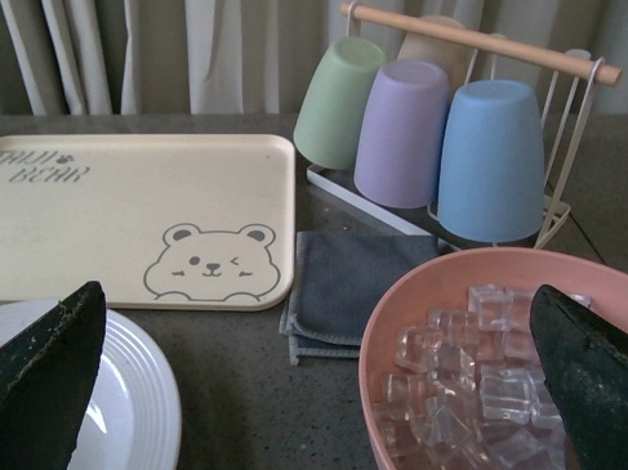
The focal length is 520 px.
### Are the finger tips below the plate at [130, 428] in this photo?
no

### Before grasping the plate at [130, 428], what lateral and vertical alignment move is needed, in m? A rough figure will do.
left: 0.09 m / down: 0.20 m

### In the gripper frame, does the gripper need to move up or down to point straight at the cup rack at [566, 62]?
down

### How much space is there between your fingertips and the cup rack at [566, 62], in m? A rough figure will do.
around 0.35 m

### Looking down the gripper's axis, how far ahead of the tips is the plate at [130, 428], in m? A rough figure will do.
around 0.11 m

